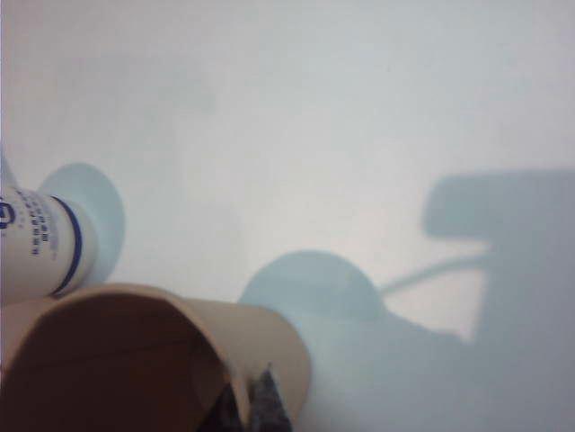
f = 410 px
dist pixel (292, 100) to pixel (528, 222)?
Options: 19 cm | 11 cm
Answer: 11 cm
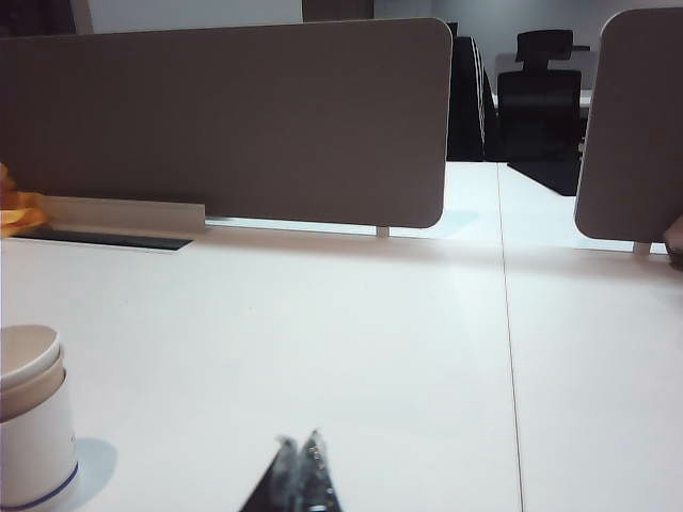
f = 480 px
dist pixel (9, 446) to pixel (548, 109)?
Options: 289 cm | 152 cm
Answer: 289 cm
